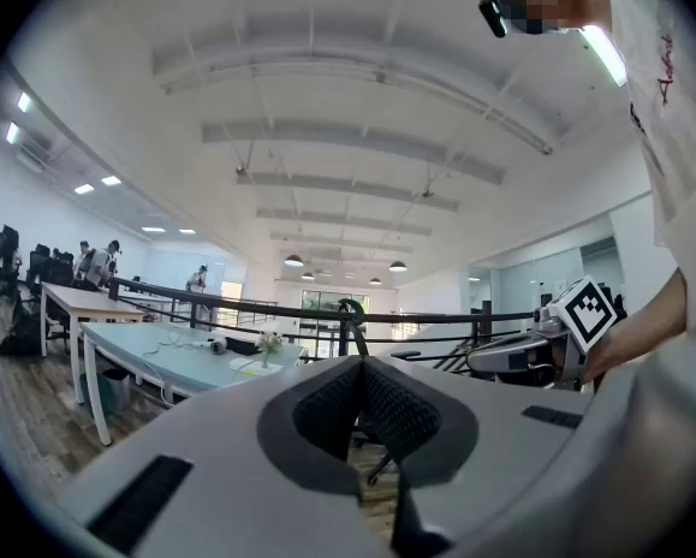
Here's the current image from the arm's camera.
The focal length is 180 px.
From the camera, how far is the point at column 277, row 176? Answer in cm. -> about 360.8 centimeters
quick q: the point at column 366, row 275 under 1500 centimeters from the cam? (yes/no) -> yes
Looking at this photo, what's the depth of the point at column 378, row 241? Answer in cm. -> about 599.3 centimeters
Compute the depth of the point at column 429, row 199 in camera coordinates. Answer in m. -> about 3.908 meters
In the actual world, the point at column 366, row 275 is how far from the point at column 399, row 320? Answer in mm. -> about 5068 millimeters
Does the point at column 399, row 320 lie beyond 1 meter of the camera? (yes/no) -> yes
